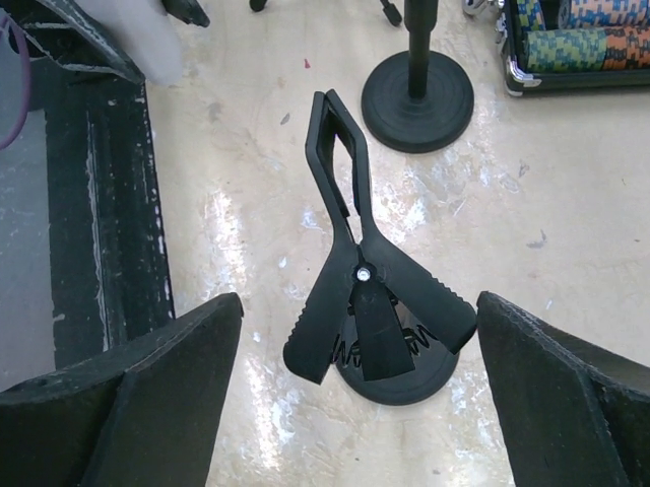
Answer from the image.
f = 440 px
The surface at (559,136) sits 39.9 cm from the camera.
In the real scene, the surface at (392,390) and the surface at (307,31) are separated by 37.7 cm, point to point.
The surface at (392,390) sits 35.3 cm from the camera.
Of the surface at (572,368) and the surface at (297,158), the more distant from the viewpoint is the surface at (297,158).
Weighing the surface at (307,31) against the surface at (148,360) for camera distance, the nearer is the surface at (148,360).
